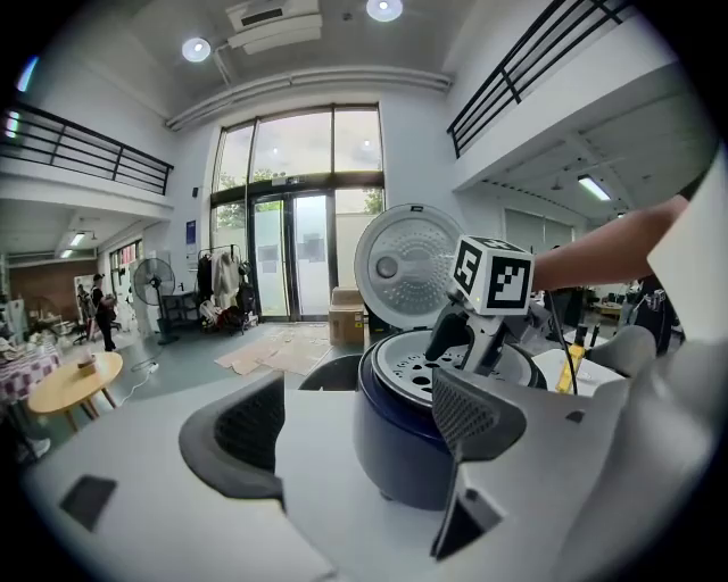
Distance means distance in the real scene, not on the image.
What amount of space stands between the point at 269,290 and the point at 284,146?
3.464 m

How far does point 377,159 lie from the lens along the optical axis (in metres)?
3.346

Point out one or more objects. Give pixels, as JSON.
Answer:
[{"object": "cooker", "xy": [393, 456]}]

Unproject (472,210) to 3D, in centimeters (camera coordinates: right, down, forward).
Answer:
(238.0, -169.5, 326.4)

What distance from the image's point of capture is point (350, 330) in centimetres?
257.5

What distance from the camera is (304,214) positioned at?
3463mm

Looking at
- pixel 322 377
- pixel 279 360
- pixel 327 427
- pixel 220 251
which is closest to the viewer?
pixel 327 427

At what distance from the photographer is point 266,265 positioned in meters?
3.555

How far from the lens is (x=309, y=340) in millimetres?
2739

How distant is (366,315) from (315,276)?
4.550 feet

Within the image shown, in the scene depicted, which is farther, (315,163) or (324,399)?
(315,163)

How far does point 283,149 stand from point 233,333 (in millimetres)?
4276

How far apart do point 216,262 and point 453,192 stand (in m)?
5.055

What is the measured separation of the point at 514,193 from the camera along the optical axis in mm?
3222

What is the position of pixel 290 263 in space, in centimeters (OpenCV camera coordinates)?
(-158.7, -53.3, 355.2)

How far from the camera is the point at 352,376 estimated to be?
2.506ft

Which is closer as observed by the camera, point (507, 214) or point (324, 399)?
point (324, 399)

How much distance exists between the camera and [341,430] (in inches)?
14.17
